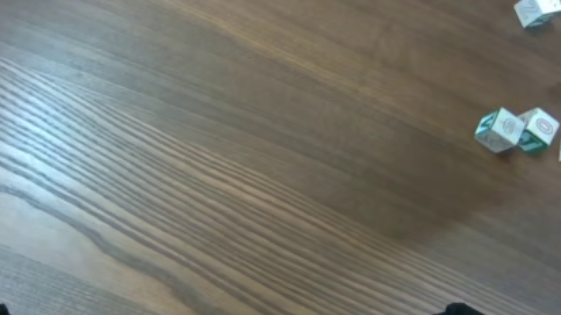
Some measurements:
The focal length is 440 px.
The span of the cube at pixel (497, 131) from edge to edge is 4.0 cm.
